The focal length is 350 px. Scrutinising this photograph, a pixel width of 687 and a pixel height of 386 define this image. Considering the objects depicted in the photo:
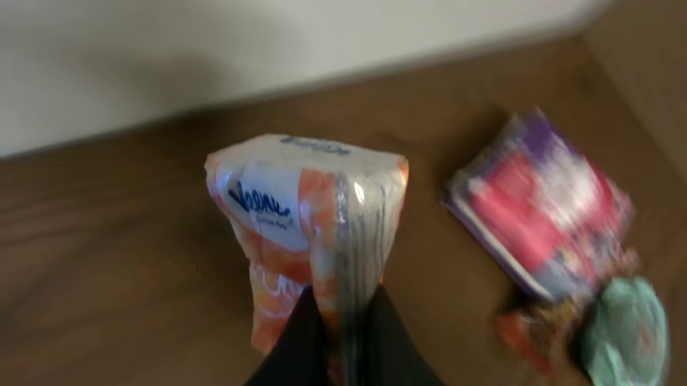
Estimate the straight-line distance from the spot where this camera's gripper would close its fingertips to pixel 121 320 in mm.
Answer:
191

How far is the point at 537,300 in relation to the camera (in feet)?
0.978

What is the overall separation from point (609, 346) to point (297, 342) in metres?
0.323

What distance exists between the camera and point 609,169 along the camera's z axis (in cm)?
41.8

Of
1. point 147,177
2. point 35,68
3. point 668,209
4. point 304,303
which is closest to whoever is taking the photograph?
point 304,303

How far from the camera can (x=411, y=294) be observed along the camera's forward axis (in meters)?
0.282

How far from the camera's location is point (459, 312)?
0.947 ft

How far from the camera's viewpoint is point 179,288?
23.4cm

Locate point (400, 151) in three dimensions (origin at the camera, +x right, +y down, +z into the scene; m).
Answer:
(0.058, -0.038, 0.333)

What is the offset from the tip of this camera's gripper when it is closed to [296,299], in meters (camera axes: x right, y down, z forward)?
(-0.013, -0.002, 0.010)

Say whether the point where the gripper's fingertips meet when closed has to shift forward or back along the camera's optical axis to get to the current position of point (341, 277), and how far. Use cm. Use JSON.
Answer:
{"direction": "back", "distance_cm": 1.8}

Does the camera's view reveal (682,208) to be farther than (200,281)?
Yes

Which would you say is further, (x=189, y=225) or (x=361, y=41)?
(x=361, y=41)

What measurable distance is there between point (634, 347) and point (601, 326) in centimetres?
2.6

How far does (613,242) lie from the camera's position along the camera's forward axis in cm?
29.2

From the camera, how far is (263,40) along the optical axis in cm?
23.3

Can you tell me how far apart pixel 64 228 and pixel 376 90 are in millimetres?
282

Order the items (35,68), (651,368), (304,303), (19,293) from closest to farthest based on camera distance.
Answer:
(304,303) → (35,68) → (19,293) → (651,368)

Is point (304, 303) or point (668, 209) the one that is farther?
point (668, 209)

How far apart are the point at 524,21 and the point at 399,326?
454mm

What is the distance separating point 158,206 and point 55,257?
67mm

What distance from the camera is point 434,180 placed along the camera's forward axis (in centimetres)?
33.2

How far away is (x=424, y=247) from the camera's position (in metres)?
0.302

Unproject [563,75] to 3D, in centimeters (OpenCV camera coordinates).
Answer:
(29.9, -15.6, 46.4)

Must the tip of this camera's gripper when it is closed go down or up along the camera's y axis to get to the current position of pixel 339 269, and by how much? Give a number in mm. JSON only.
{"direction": "up", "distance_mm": 18}

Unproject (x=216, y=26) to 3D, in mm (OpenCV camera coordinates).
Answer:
(-73, -97, 203)

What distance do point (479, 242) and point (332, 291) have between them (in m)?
0.275
